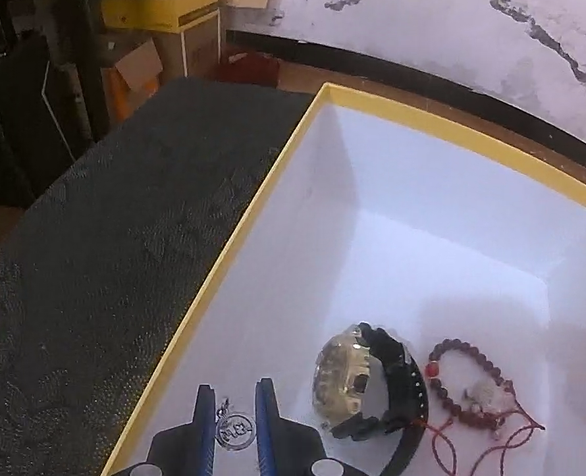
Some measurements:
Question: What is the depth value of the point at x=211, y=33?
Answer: 121.8 cm.

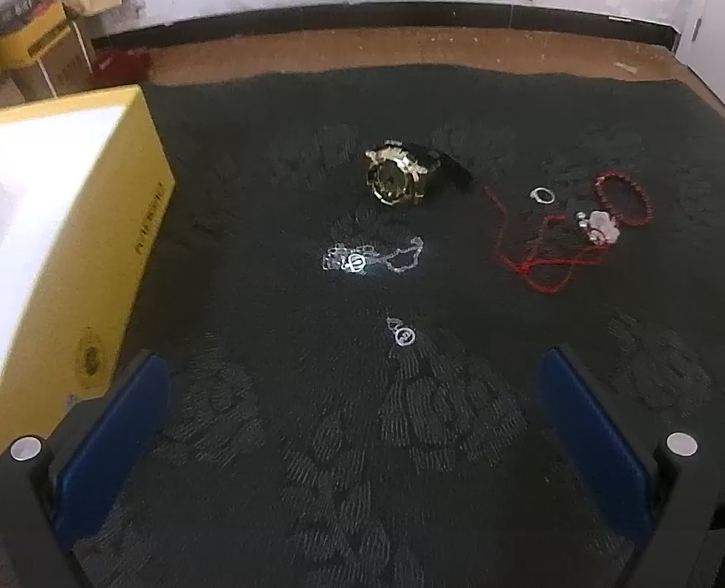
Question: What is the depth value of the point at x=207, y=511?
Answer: 24.3 cm.

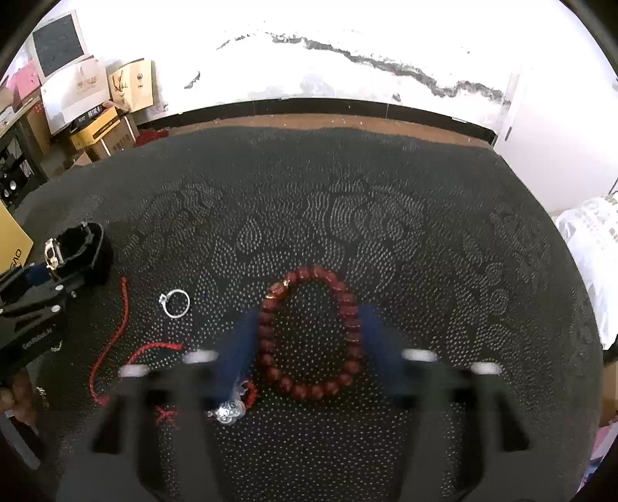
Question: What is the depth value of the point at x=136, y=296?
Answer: 12.1 cm.

